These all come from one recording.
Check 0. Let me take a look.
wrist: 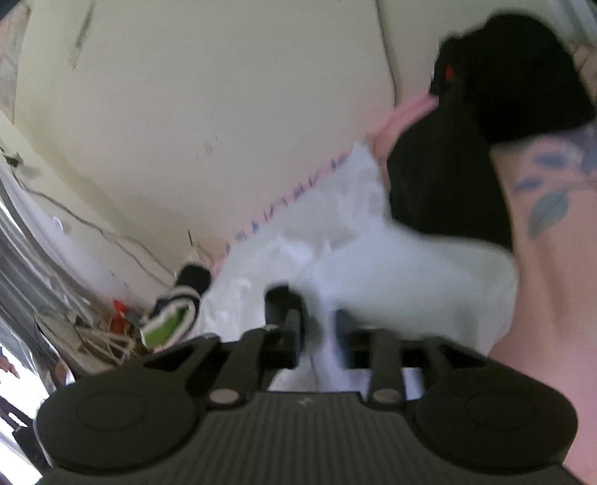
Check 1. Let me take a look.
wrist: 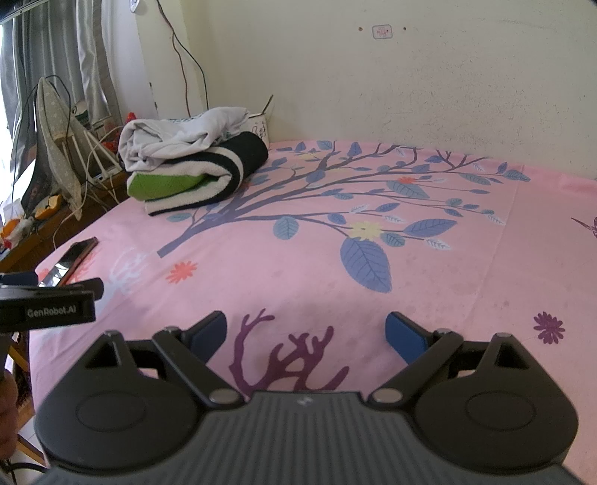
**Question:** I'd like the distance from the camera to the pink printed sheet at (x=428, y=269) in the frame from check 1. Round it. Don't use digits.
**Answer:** nineteen centimetres

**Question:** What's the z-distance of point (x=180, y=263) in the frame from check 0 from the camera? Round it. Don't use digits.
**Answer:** ninety-two centimetres

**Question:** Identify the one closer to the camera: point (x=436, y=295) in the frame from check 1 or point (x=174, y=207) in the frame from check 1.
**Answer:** point (x=436, y=295) in the frame from check 1

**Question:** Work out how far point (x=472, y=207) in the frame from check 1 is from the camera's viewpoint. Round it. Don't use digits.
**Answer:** twenty-five centimetres

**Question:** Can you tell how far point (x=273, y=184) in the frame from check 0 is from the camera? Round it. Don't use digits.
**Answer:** sixty-four centimetres

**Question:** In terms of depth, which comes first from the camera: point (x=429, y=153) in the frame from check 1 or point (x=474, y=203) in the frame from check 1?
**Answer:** point (x=474, y=203) in the frame from check 1

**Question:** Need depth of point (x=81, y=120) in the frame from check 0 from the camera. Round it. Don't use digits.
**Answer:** fifty-six centimetres

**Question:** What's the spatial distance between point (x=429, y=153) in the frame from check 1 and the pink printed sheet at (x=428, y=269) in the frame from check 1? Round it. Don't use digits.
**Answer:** twenty-nine centimetres

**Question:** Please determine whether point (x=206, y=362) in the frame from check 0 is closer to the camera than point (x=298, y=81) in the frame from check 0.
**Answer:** yep

